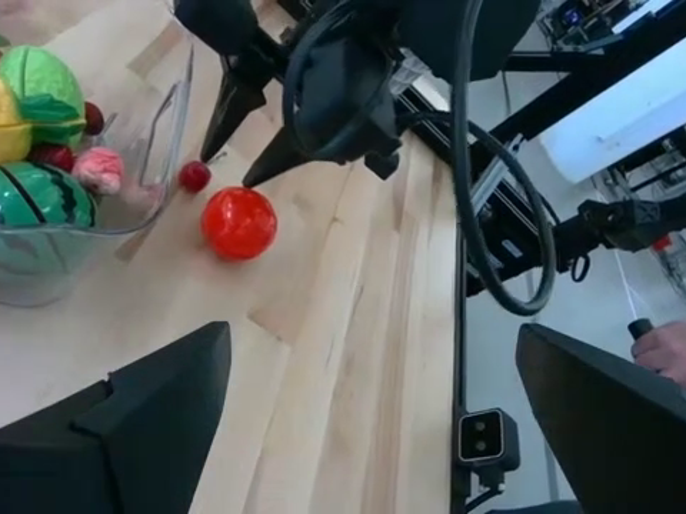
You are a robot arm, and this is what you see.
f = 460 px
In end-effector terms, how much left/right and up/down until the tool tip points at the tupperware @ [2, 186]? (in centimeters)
Left by 16.1 cm, up by 1.7 cm

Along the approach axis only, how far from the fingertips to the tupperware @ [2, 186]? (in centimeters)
About 10.9 cm

